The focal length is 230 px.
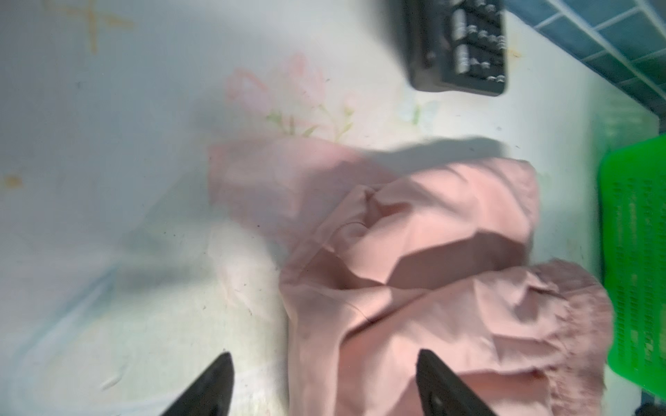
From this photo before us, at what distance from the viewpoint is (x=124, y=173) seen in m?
0.109

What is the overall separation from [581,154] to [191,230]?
46.0cm

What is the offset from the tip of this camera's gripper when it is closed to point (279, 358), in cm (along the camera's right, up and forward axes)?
(-2.7, -2.5, 4.9)

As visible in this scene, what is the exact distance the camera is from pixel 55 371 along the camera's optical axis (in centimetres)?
10.2

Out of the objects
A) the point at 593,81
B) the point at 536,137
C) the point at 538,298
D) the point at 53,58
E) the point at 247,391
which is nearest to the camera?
the point at 53,58

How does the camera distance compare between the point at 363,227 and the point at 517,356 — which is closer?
the point at 363,227

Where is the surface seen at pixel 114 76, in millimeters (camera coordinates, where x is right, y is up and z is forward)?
(-95, 64, 106)

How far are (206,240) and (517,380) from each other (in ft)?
0.730

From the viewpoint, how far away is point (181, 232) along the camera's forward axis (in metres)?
0.119

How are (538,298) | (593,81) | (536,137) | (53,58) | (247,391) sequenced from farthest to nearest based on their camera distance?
(593,81) → (536,137) → (538,298) → (247,391) → (53,58)

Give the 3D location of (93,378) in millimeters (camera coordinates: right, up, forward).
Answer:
(-107, -66, 107)

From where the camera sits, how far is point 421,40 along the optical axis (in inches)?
6.18

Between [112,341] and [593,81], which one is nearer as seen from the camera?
[112,341]

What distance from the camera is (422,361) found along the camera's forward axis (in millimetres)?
87

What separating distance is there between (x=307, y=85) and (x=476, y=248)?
0.174 metres

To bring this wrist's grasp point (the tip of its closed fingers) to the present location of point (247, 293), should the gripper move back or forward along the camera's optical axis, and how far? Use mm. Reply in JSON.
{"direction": "forward", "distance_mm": 40}

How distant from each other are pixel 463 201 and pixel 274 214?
130 mm

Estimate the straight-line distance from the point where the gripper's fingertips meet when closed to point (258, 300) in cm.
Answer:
5.8

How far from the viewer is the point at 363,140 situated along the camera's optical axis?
0.163 meters

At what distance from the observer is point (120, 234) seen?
0.359 ft

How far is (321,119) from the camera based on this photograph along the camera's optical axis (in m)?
0.149

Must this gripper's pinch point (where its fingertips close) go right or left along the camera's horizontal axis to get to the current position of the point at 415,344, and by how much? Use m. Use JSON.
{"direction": "right", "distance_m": 0.049}

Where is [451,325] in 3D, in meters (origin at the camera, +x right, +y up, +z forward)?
(0.073, -0.054, 0.135)

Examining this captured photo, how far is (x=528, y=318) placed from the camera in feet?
0.501

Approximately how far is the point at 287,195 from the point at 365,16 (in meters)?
0.129

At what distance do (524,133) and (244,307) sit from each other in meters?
0.319
